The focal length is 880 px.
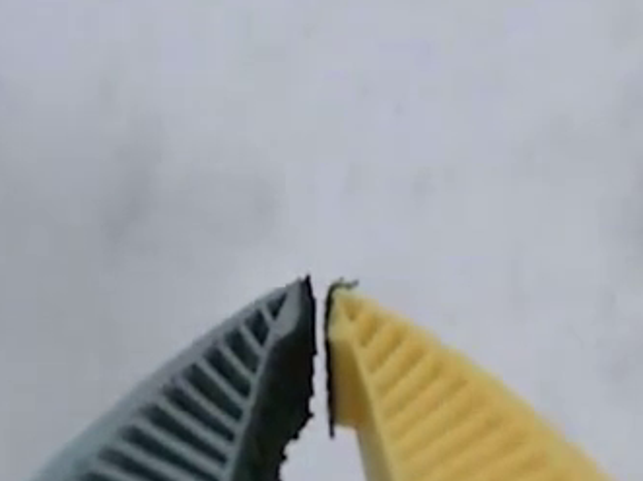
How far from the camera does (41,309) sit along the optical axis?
17.2 cm

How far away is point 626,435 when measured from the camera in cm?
16.8

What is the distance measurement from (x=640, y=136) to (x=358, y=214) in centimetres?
5.8

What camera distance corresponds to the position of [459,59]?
0.172m

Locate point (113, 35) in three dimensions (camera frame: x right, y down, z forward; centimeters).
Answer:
(-4.1, -4.1, 17.4)

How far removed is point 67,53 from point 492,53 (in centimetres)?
8.4

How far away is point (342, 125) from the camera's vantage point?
6.77 inches

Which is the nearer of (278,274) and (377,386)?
(377,386)

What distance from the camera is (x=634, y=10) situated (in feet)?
0.563

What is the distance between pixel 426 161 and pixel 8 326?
0.085m

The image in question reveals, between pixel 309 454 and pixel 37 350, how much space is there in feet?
0.180

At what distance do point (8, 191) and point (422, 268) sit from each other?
0.081 metres

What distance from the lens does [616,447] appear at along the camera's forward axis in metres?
0.168

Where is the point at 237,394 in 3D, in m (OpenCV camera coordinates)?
(-0.010, 0.018, 0.107)

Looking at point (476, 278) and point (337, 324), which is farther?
point (476, 278)

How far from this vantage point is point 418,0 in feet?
0.567

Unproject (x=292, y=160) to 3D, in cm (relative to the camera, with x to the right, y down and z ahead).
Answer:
(-0.6, -1.6, 17.2)

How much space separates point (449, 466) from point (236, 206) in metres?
0.086

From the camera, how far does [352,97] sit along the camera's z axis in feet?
0.565

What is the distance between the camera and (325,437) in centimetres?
17.0

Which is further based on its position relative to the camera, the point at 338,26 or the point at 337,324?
the point at 338,26
